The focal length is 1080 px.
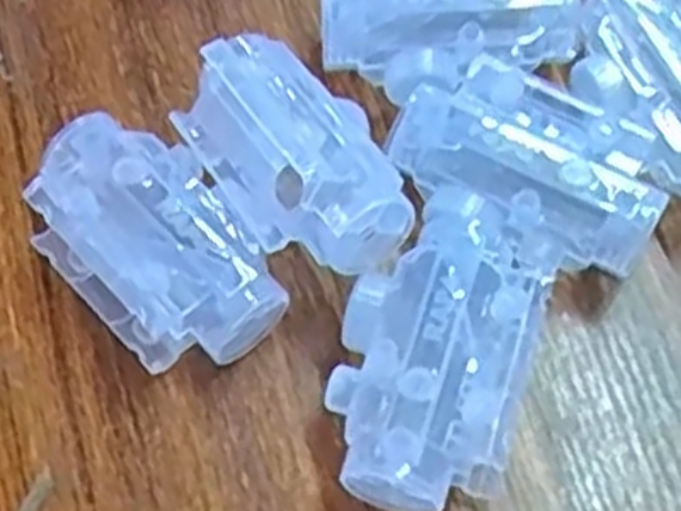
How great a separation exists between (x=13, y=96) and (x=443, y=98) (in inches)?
4.77

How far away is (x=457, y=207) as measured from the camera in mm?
273

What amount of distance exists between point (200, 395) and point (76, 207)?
56mm

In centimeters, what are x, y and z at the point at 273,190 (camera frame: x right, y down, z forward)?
(-1.6, -1.6, 26.3)

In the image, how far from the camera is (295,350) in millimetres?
275

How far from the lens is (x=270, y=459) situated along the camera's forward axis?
0.263 metres

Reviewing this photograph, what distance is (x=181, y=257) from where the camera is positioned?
25.6 cm

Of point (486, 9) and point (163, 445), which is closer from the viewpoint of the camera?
point (163, 445)

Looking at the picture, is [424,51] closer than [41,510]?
No

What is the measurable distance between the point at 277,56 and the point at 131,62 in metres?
0.054

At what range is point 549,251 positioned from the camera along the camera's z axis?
274 millimetres

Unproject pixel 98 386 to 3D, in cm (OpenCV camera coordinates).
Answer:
(-6.1, 3.3, 27.0)

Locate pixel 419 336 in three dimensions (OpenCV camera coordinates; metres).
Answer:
(0.018, 0.019, 0.250)

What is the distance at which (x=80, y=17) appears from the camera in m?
0.317

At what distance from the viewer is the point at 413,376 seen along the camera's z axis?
24.5cm

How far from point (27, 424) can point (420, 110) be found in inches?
5.00

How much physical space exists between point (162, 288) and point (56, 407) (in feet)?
0.144

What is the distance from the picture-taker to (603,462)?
267 millimetres

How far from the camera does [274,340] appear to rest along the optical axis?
10.85 inches

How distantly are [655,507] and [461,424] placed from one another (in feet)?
0.186
